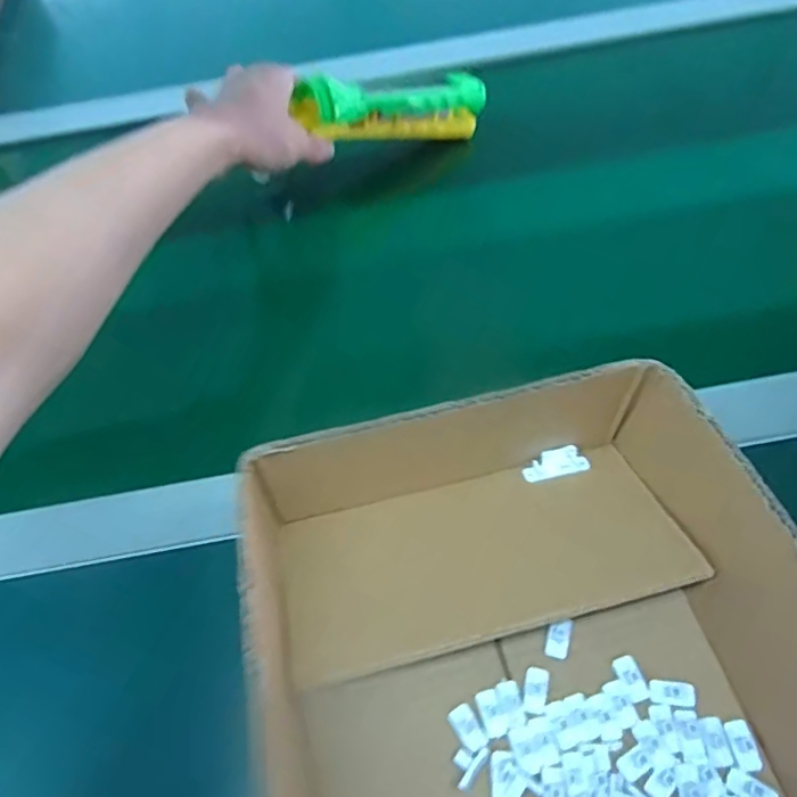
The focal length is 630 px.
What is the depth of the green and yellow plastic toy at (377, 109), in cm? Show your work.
Edges: (289, 105), (485, 105)
Physical size: about 16.5 cm
Size in pixels = 485 - 289 = 196 px
Depth = focal length * physical size / size in pixels = 630 * 16.5 / 196 = 53.0 cm
